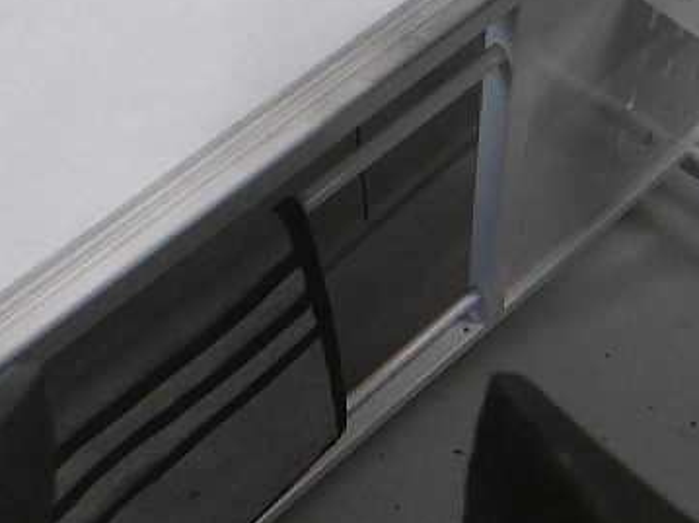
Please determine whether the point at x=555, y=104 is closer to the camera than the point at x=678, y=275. Yep.
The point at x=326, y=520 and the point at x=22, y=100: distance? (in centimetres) Somewhere around 86.9 cm.
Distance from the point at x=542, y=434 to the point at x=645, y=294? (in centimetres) About 115.1 cm.
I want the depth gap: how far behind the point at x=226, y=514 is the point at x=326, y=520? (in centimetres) The gap is 47.4 cm.
